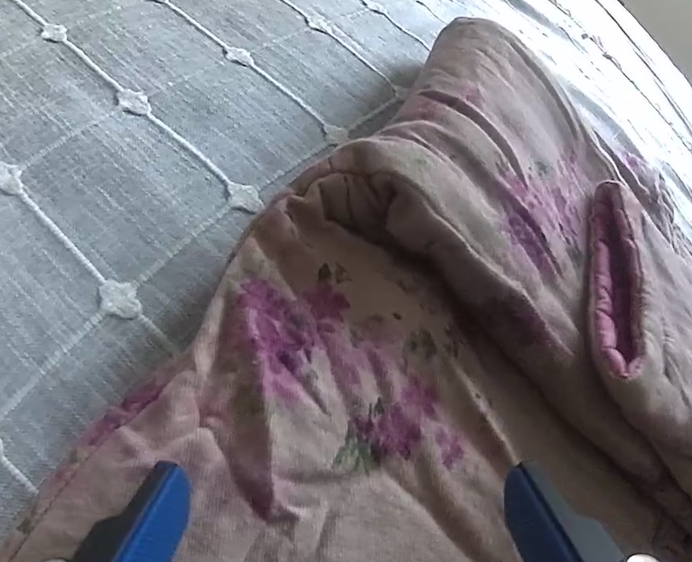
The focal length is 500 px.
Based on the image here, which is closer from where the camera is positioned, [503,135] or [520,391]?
[520,391]

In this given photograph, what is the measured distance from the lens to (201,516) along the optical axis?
0.11 m

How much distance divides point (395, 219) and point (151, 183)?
0.10 metres

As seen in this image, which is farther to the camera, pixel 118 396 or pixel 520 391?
pixel 520 391

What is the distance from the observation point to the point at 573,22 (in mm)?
617

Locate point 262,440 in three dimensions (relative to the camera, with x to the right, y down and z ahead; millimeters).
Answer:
(-23, 43, 129)

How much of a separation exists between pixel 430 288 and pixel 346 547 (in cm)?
9.9

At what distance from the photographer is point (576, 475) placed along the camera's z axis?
18.3 centimetres

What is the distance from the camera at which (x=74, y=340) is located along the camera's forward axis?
15.2 cm

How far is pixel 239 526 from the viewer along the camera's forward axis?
0.383 ft

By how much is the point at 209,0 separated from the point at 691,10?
2.32 meters

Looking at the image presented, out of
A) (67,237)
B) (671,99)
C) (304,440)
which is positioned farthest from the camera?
(671,99)

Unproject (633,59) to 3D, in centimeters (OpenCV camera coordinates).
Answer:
(51.0, -41.7, 71.8)

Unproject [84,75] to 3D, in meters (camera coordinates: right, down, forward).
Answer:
(-0.124, -0.103, 0.201)

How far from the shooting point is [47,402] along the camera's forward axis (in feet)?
0.45

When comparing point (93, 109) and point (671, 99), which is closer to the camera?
point (93, 109)

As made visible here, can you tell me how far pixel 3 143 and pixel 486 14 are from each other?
44.9 cm

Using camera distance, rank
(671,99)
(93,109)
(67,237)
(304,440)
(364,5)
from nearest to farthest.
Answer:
(304,440) < (67,237) < (93,109) < (364,5) < (671,99)

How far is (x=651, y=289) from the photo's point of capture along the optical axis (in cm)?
22.2

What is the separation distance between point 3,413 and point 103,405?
0.04 metres

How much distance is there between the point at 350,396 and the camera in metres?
0.15

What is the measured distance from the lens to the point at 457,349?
0.580ft

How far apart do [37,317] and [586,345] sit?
213mm
